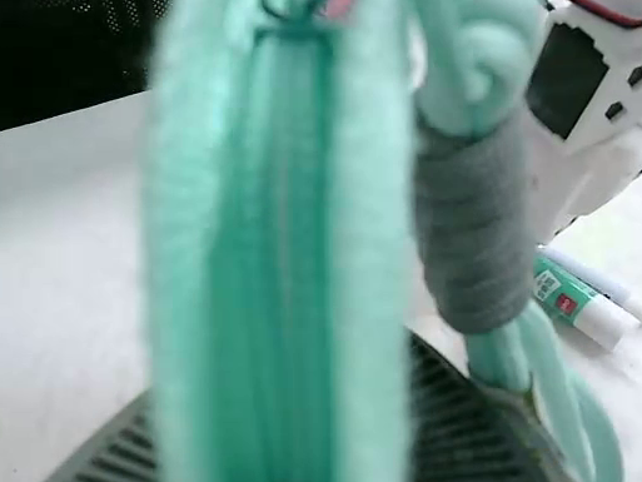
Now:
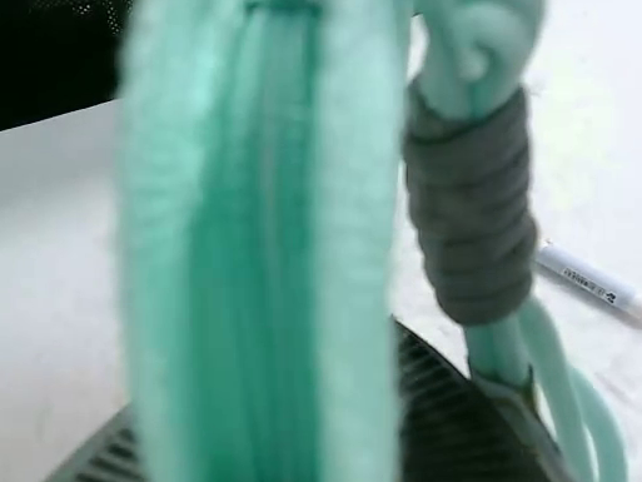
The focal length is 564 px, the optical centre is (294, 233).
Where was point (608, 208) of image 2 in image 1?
[606, 209]
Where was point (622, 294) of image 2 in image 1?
[617, 295]
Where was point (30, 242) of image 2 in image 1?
[31, 242]
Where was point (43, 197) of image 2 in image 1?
[43, 197]
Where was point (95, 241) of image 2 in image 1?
[96, 240]
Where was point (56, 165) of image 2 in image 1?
[57, 166]
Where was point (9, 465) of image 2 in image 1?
[11, 463]
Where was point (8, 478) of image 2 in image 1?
[10, 477]
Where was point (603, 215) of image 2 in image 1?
[601, 216]
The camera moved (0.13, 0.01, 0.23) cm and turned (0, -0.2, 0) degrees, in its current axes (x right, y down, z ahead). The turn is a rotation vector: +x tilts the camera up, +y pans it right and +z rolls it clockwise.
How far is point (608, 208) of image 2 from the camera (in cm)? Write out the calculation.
Same point in image 1: (606, 209)
Lens distortion: small
Corrected for the turn = (606, 209) rotated by (0, 0.2, 0) degrees = (609, 209)
Shift in x = 609 - 608 = 1 px, too small to triangulate
Estimated depth ≈ 36.8 cm
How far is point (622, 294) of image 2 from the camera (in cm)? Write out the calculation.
Same point in image 1: (617, 295)
Lens distortion: small
Corrected for the turn = (617, 295) rotated by (0, 0.2, 0) degrees = (620, 295)
Shift in x = 620 - 622 = -2 px, too small to triangulate
Estimated depth ≈ 31.4 cm
